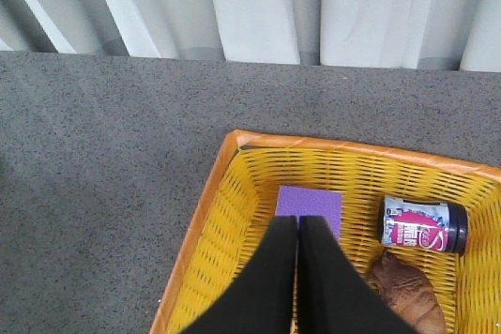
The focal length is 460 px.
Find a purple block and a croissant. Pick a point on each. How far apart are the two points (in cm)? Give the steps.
Purple block: at (296, 202), depth ≈ 42.7 cm
Croissant: at (405, 288), depth ≈ 41.2 cm
Difference across the image ≈ 12.2 cm
Depth difference = 42.7 − 41.2 = 1.5 cm
Total distance = √(difference across the image² + depth difference²) = √(12.2² + 1.5²) = 12.3 cm
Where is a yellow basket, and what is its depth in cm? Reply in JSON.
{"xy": [478, 284], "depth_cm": 41.6}
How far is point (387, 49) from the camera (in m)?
0.575
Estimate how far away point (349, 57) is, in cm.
59.3
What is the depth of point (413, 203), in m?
0.443
